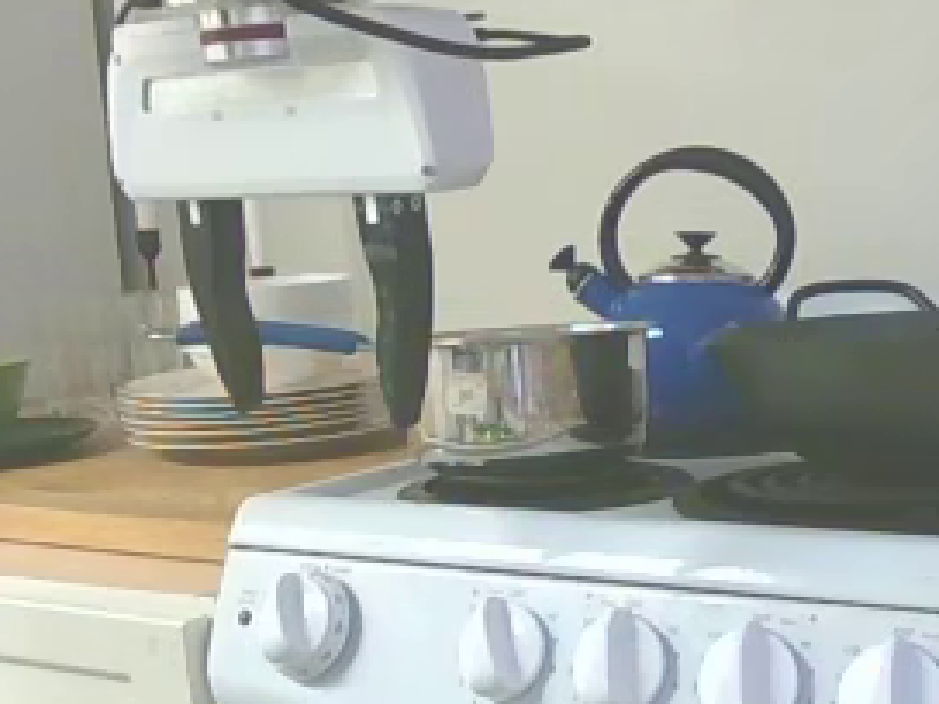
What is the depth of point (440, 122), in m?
0.526
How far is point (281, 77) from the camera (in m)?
0.567
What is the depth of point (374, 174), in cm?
54.8
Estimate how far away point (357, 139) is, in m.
0.548
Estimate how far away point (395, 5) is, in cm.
51.9
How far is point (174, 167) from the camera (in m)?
0.609
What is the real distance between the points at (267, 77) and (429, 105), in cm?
9.2
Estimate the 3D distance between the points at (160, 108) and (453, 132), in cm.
16.1
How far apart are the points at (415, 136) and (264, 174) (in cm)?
8.8
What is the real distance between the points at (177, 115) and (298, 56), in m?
0.078
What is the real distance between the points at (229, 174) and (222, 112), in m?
0.026
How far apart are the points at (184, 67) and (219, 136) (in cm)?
3.6
